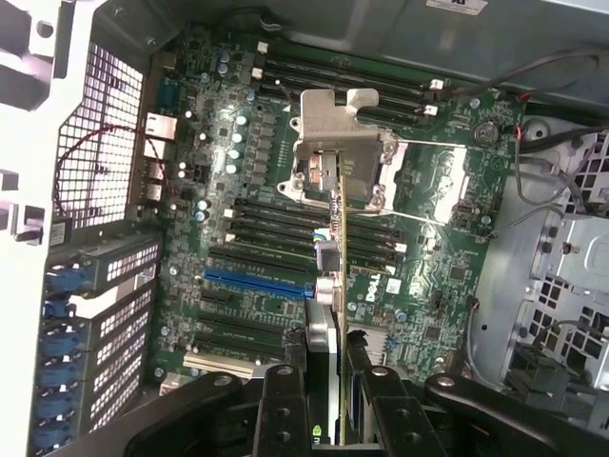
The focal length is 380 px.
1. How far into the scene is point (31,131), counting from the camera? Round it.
0.18 meters.
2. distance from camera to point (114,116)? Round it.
0.25 meters.
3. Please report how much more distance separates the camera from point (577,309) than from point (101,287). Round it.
0.06 meters.
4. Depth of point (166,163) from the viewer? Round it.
0.31 meters.
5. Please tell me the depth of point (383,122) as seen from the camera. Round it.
0.32 meters.
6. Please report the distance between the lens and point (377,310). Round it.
0.34 meters.
